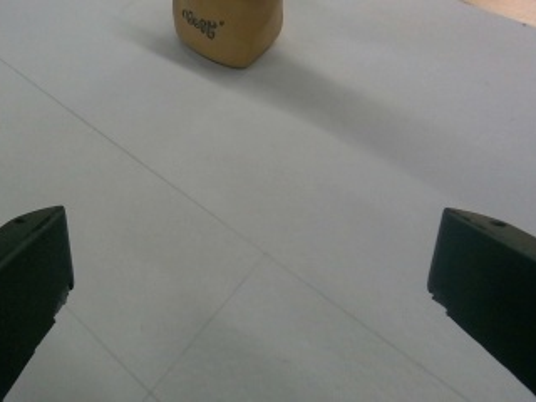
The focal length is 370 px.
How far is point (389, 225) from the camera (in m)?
0.213
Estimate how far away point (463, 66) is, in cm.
27.8
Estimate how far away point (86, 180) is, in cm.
23.5
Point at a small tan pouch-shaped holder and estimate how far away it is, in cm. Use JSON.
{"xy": [226, 29], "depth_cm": 25.0}
